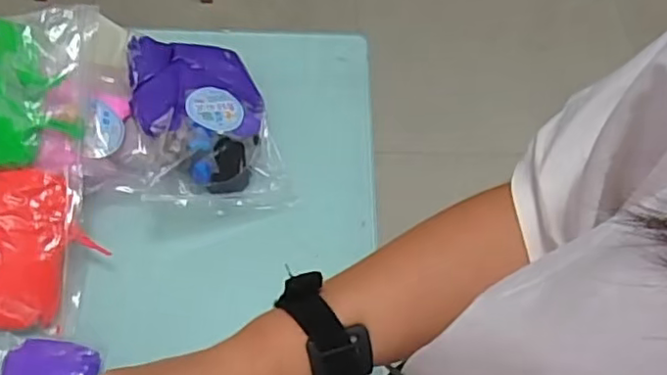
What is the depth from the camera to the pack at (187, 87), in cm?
77.1
